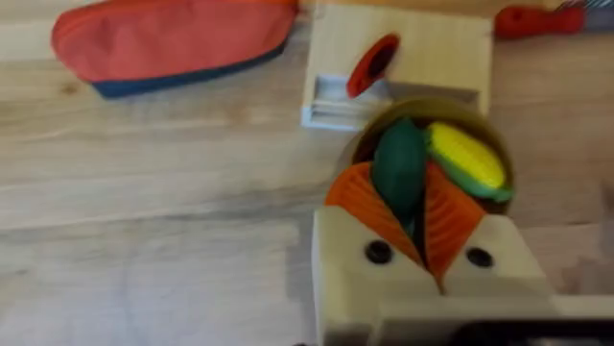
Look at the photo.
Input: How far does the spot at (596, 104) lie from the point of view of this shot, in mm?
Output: 444
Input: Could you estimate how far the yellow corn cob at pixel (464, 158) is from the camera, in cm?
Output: 31.1
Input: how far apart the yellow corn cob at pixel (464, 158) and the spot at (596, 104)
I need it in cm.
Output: 27.5
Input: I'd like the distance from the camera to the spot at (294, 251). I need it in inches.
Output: 14.7
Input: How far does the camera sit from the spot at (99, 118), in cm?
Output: 40.8
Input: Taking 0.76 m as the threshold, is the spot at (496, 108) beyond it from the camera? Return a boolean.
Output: false
